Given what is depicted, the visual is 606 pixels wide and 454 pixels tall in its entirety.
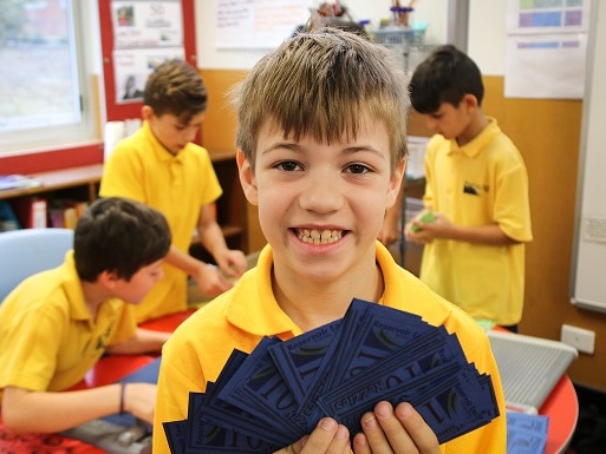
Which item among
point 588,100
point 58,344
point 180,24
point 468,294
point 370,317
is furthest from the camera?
point 180,24

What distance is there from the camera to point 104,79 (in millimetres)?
3903

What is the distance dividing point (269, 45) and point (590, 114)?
1841 millimetres

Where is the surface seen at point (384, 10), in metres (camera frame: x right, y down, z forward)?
(0.40, -1.07, 3.45)

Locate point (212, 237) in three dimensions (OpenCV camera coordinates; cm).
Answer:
(-35, 4, 266)

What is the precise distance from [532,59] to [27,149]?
8.48 ft

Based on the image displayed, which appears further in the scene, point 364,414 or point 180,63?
point 180,63

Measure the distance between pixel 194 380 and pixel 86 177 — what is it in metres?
2.78

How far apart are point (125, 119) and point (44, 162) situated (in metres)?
0.57

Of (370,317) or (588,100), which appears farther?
(588,100)

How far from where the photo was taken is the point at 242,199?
4202mm

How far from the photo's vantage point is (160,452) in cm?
96

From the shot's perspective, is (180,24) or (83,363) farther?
(180,24)

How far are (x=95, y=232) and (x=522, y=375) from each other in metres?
1.07

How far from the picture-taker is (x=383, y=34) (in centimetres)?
325

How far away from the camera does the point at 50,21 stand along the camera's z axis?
12.5ft

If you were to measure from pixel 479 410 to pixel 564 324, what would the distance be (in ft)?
8.48

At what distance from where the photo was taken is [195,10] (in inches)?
171

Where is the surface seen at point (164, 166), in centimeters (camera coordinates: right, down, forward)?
(-49, -21, 246)

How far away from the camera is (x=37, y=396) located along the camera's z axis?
4.83ft

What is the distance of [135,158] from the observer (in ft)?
7.82

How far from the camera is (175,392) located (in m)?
0.93

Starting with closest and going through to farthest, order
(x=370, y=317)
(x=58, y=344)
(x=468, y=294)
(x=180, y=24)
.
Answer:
(x=370, y=317) < (x=58, y=344) < (x=468, y=294) < (x=180, y=24)
